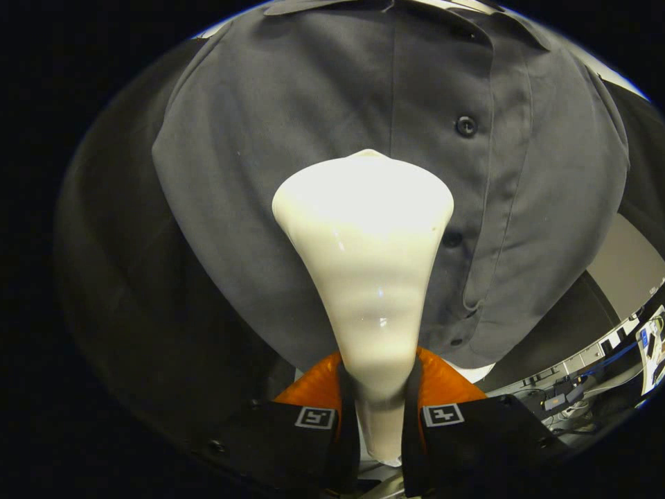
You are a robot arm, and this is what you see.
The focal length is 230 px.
<question>Estimate the distance from the camera to the hanging grey button-up shirt at pixel (291,159). [m] Answer in JSON.</question>
<answer>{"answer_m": 0.130}</answer>
<question>Tell me the distance between the camera and the glossy white garment steamer at pixel (366,277). [m] Answer in JSON.</question>
<answer>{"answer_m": 0.107}</answer>
<question>Would you say the dark button at pixel (465,126) or pixel (202,225) is farther from the camera? Answer in JSON.</question>
<answer>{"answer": "pixel (202,225)"}</answer>
<question>How far from the dark button at pixel (465,126) is the glossy white garment steamer at pixel (366,277), in m? Answer in JSON.</question>
<answer>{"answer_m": 0.124}</answer>
